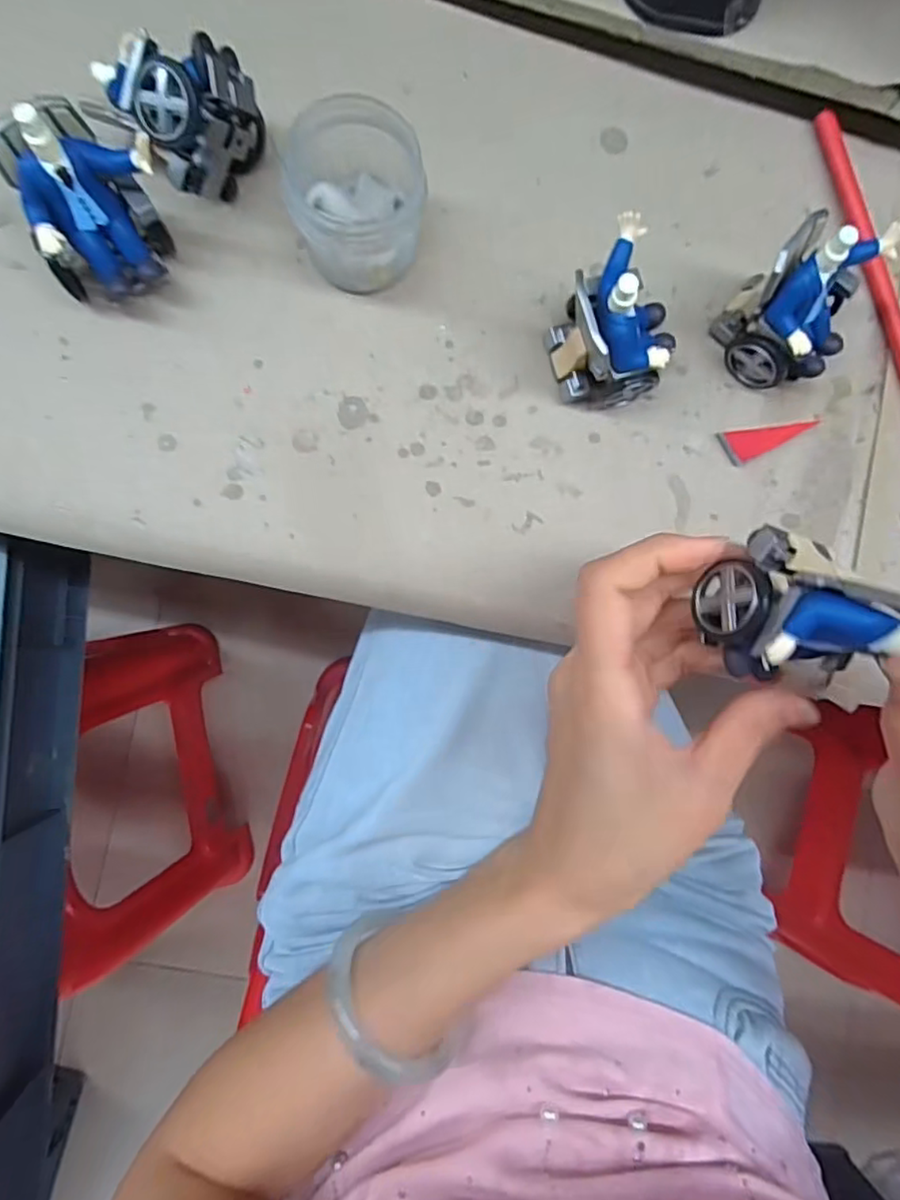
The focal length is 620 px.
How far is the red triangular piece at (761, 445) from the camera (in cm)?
28.4
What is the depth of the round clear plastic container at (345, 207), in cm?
25.4
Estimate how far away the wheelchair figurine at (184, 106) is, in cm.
25.1
